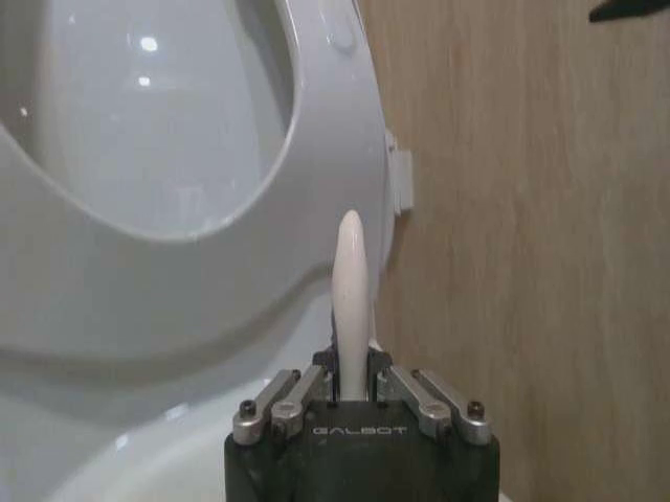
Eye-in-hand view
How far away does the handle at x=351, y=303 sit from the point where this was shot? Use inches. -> roughly 7.2 inches
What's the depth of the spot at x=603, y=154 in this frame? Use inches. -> roughly 17.0 inches
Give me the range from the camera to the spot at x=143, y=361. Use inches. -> roughly 8.5 inches
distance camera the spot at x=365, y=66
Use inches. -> roughly 12.2 inches
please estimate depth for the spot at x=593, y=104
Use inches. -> roughly 17.2 inches
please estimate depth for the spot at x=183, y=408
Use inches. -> roughly 9.7 inches
